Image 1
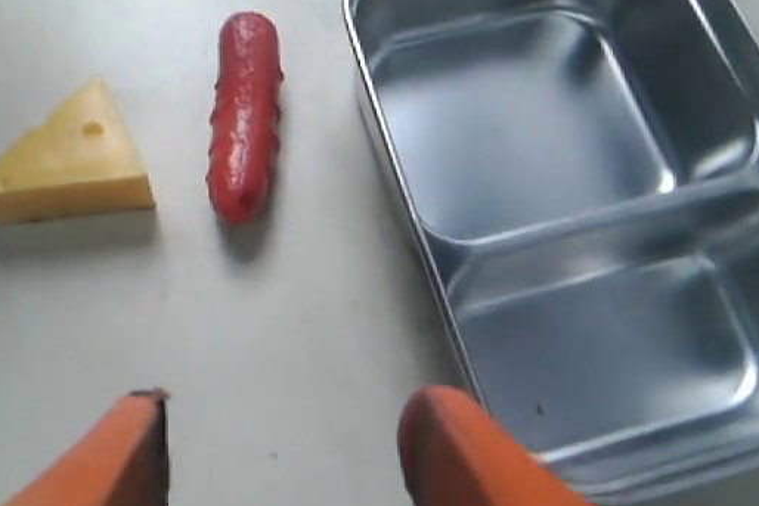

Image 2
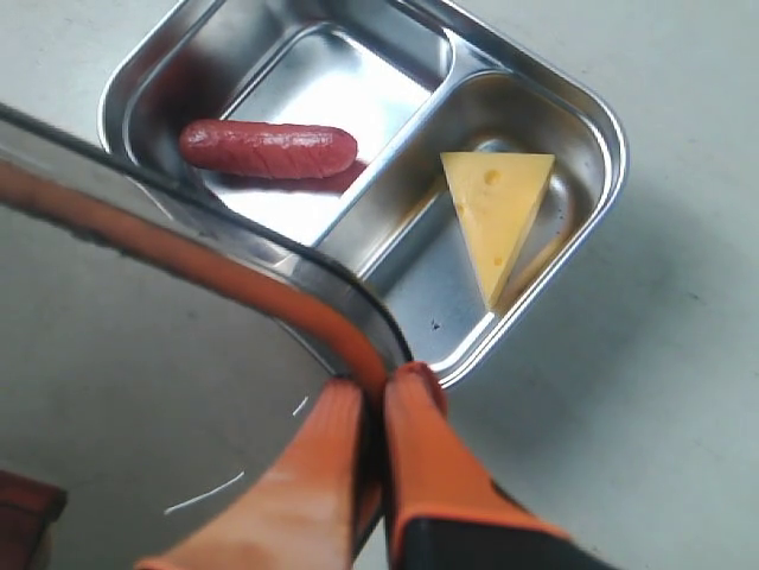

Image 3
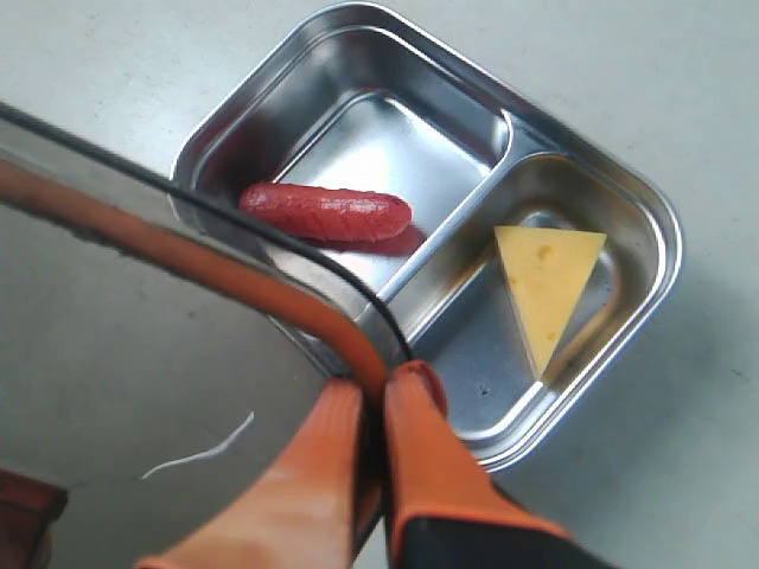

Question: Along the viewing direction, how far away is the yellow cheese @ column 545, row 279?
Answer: Approximately 0.270 m

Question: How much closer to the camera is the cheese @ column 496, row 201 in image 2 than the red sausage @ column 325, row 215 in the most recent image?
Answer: 0.052 m

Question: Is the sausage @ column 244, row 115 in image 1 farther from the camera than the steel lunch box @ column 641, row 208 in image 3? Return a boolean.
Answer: True

